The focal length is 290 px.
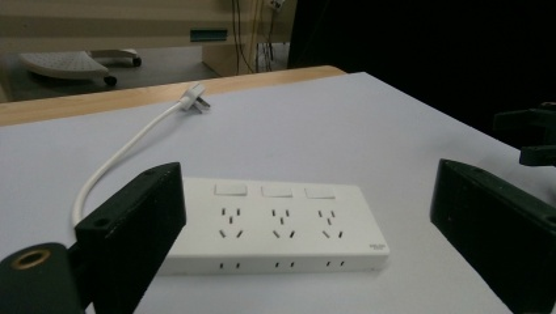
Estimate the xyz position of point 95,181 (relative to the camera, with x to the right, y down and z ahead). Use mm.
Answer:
(-177, 23, 274)

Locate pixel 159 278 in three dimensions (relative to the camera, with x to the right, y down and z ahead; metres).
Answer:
(-0.090, 0.092, 0.215)

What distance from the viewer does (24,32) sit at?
105.3cm

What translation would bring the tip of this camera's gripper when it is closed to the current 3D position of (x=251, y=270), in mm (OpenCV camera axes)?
(-31, 83, 114)

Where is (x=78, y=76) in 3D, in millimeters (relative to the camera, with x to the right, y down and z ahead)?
(-1045, -422, 1472)

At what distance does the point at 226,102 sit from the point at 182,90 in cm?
10.0

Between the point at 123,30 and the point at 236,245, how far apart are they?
1364mm

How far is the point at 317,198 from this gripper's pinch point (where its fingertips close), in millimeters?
172

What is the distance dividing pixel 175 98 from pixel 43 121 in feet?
0.584

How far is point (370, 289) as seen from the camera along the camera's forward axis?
0.785 ft

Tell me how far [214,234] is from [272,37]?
160.5cm

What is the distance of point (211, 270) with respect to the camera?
0.724 feet

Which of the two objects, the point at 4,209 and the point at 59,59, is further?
the point at 59,59

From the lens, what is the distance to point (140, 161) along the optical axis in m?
0.312

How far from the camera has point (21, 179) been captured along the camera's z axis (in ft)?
0.867

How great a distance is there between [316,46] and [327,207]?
4.383 ft

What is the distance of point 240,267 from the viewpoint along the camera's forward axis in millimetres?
224

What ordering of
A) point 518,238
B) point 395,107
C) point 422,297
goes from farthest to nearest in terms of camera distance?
point 395,107, point 422,297, point 518,238

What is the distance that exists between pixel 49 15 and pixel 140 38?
33.2 centimetres

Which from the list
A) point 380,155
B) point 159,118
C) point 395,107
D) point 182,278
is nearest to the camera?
point 182,278

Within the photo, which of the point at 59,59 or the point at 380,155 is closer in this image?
the point at 380,155

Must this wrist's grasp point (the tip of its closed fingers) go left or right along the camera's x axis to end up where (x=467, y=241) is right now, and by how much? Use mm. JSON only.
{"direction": "right", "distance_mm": 46}

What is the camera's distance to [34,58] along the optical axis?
58.15 inches

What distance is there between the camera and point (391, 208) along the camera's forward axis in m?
0.324

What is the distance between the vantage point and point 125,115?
1.224 feet

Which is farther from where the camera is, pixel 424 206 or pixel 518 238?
pixel 424 206

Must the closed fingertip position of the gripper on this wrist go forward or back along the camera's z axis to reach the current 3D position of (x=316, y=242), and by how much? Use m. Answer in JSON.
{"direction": "forward", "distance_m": 0.124}
